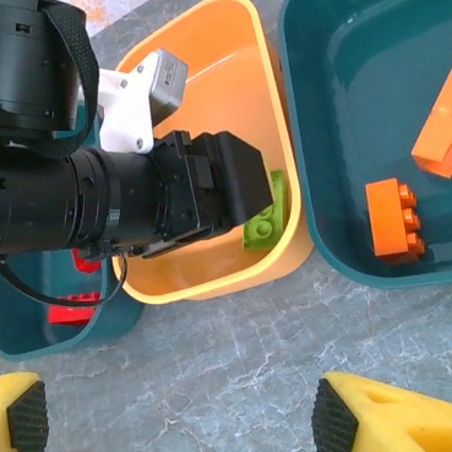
**Question:** A person stands across from the camera looking straight at it. To that person, is the orange lego at (391, 200) on the left or right side of the one-stud green brick at (263, 230)?
a. left
b. right
**Answer:** a

**Question:** Poking the one-stud green brick at (263, 230) so it drifts away from the orange lego at (391, 200): left or right side, as the camera sees it?
a. left
b. right
**Answer:** b

